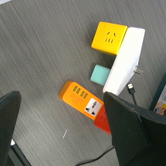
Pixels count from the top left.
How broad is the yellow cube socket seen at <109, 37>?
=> ~58 mm
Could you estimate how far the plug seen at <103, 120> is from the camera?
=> ~318 mm
